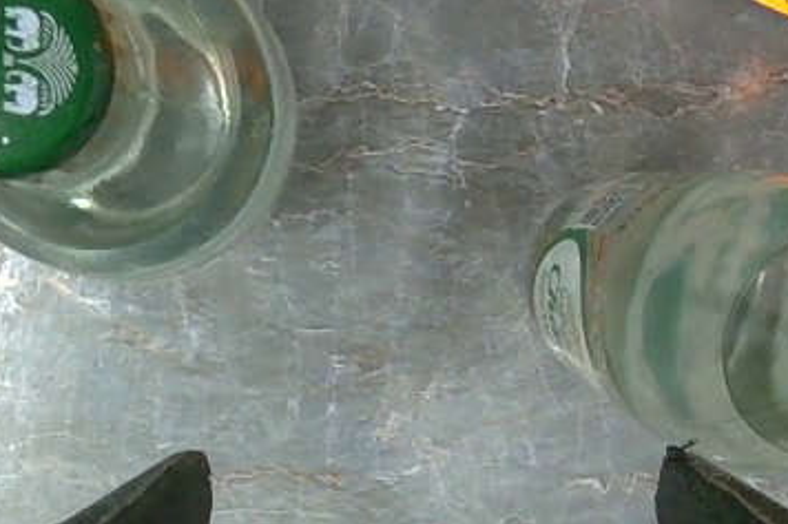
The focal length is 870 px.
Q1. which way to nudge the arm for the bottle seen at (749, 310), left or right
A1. right

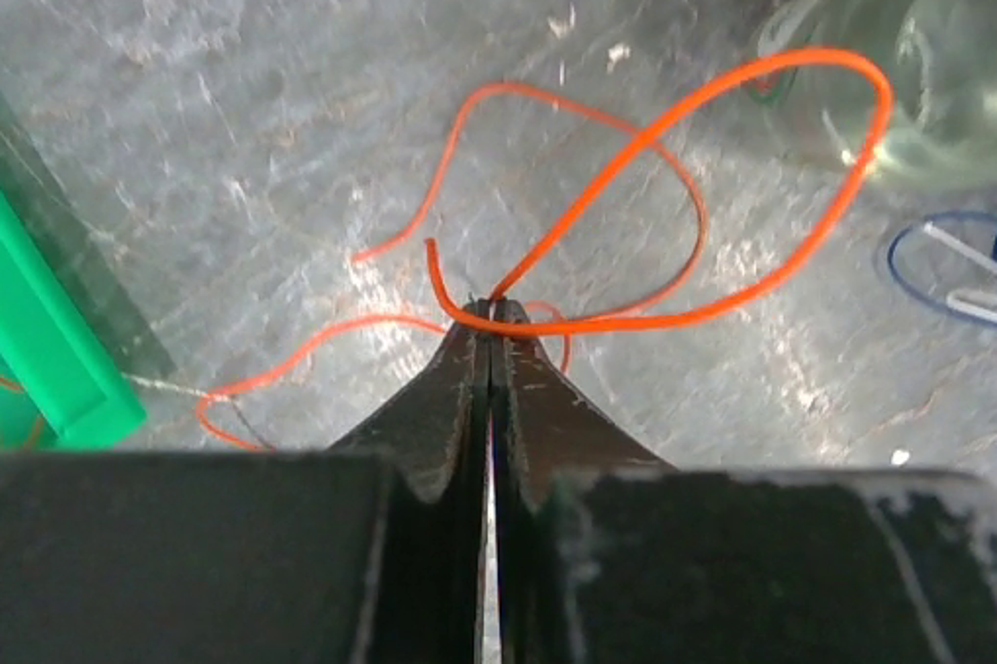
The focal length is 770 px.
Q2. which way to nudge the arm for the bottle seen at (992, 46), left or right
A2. right

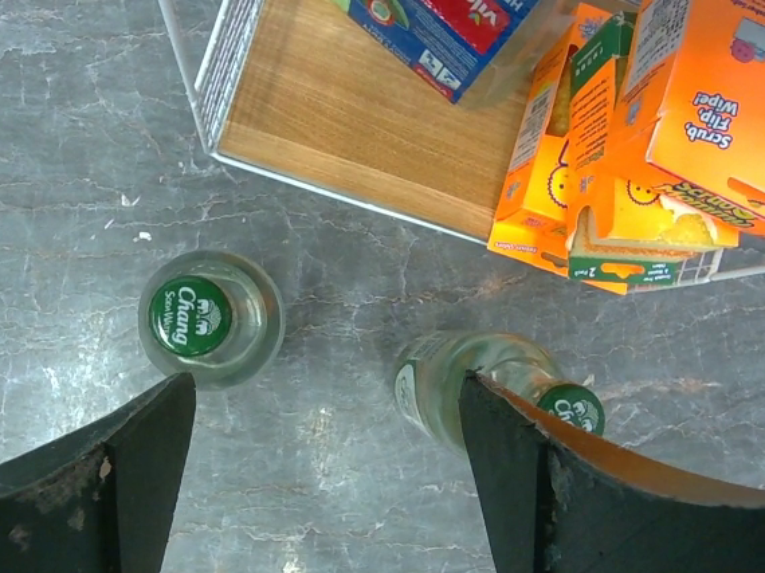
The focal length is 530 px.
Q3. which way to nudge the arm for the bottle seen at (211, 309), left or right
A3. left

